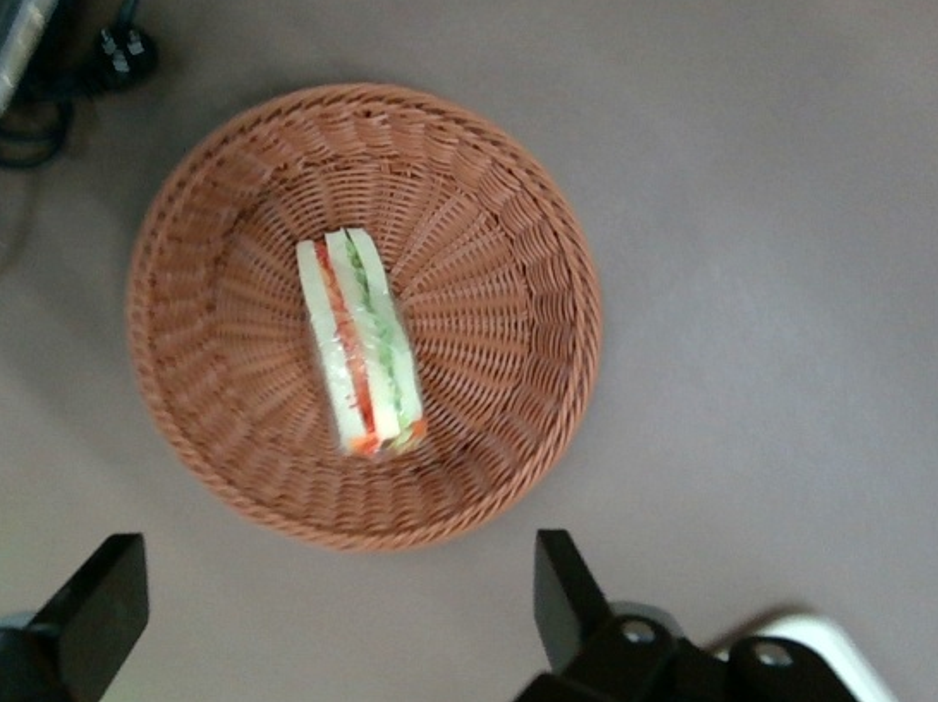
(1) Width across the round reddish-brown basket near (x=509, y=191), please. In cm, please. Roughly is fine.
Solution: 29 cm
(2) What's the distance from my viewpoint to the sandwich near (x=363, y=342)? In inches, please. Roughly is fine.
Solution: 14 in
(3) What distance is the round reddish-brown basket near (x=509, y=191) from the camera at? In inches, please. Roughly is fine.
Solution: 16 in
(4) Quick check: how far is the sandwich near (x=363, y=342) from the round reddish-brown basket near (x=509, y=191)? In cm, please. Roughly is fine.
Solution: 13 cm
